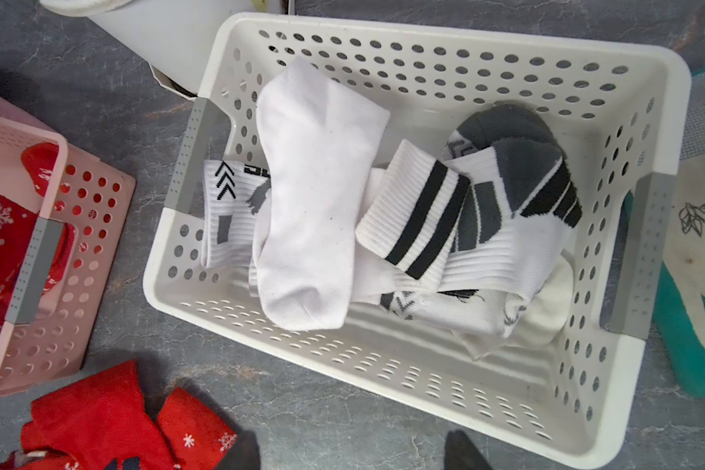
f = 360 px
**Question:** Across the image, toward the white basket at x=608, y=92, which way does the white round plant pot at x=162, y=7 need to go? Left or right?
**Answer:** right

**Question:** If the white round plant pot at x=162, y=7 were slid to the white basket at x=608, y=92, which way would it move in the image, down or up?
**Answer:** down

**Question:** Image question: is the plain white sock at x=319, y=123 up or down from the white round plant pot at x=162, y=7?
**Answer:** down

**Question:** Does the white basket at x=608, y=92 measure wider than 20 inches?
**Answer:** no

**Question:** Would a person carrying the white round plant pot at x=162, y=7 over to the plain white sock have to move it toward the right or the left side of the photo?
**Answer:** right

